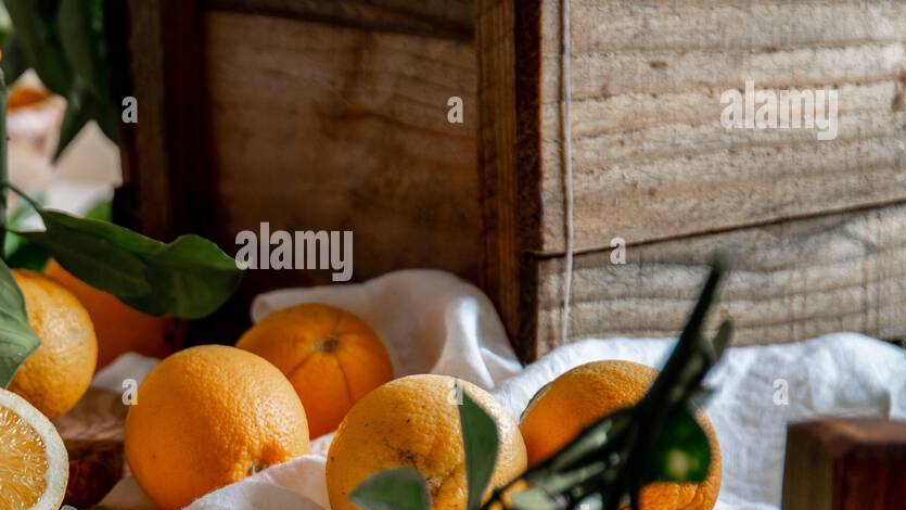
Input: Tell me how far into the scene the point at <744, 498> sits, measured from the camera.
Output: about 102.4 cm
Input: Could you check if the whole orange seen at <599, 403> is closer to the camera than 200 cm?
Output: yes
Input: At what distance from the camera does the point at <788, 375> appear?
Output: about 107.8 cm
Input: The point at <514, 58> closer than 70 cm to the lens?
Output: no
Input: Let me know the depth of the point at <785, 359>.
Output: about 108.7 cm
